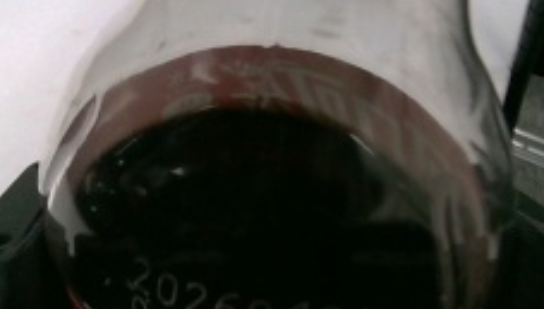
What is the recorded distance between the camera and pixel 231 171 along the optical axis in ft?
0.206

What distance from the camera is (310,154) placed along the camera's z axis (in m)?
0.063

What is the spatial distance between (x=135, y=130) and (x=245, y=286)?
24 mm

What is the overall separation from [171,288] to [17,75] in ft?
0.778

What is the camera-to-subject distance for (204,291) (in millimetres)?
64

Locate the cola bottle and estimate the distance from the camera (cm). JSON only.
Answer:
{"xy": [269, 243], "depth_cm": 6.3}

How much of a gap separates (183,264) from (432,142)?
35mm

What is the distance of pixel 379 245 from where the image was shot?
0.065 metres

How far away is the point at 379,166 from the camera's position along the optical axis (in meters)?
0.064

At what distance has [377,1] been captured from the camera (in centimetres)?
6.3

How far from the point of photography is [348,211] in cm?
6.4

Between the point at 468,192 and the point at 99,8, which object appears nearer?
the point at 468,192

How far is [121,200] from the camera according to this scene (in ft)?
0.216

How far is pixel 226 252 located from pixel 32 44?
0.260 meters

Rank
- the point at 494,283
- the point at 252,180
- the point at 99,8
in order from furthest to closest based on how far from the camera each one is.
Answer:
the point at 99,8 → the point at 494,283 → the point at 252,180

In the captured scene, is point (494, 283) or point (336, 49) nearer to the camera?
point (336, 49)

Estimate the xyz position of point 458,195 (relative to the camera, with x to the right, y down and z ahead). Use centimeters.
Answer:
(2.4, 0.5, 7.1)

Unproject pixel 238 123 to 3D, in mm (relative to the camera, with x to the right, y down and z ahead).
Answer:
(-4, -4, 63)
